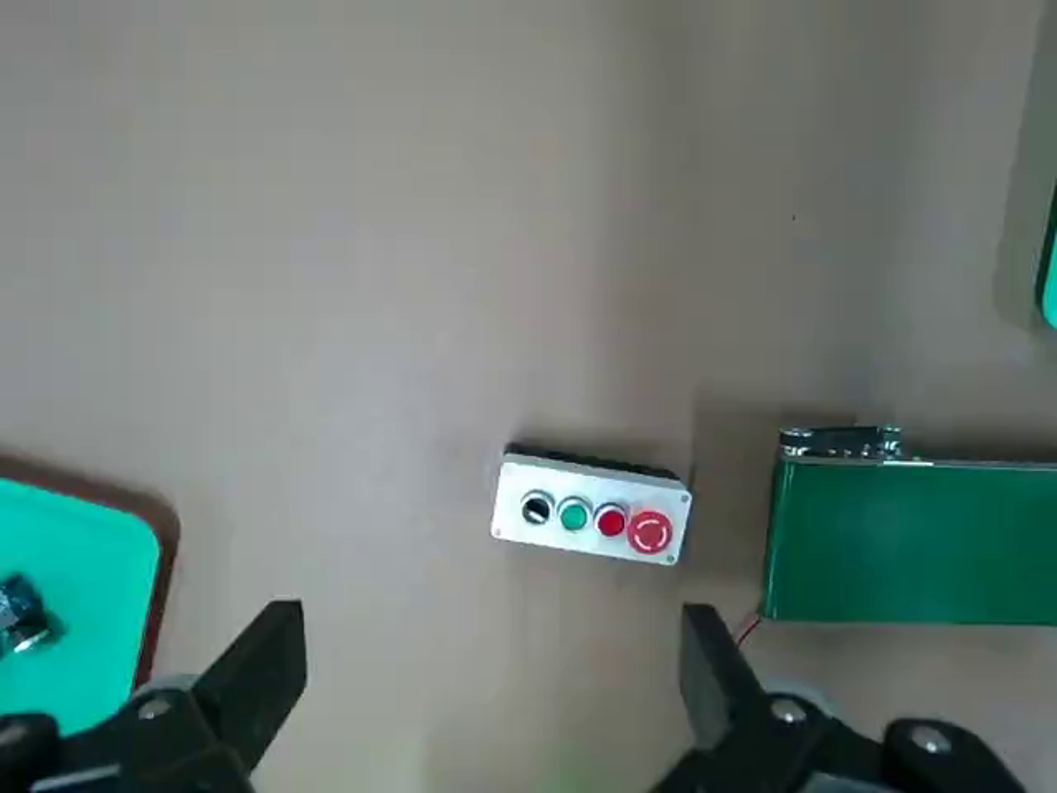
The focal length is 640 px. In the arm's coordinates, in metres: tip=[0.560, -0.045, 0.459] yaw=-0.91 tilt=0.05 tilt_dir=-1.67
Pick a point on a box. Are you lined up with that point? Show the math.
Box: at (593, 508)
Spot straight below the gripper: (513, 382)
Error right in the image ≈ 0.069 m
Error up in the image ≈ -0.103 m
Image right, in the arm's axes = (cos(yaw), sin(yaw)) = (cos(-0.91), sin(-0.91)) = (0.614, -0.790)
Image up, in the arm's axes = (-sin(yaw), cos(yaw)) = (0.790, 0.614)
Move = error right × image right + error up × image up = 0.069 × (0.614, -0.790) + (-0.103) × (0.790, 0.614) = (-0.039, -0.118) m
Target = tip + move = (0.560, -0.045) + (-0.039, -0.118) = (0.521, -0.163) m
Distance to move = √((-0.039)² + (-0.118)²) = 0.124 m
Lined up (within 0.02 m)? 0.124 ≥ 0.02, so no
